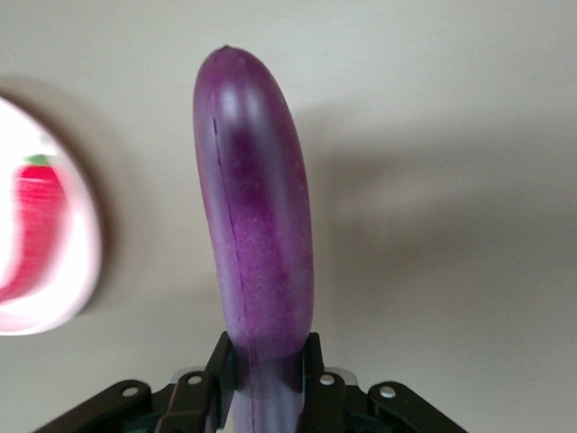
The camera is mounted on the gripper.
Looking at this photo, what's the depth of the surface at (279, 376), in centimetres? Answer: I'd say 14.0 centimetres.
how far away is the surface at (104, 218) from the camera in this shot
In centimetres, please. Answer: Close to 27.1 centimetres.
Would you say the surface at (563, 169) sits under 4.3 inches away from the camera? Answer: no
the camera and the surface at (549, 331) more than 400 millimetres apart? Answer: no
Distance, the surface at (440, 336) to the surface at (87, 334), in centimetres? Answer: It's about 29.7 centimetres.
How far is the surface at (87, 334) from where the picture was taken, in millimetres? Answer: It's 309 millimetres away.
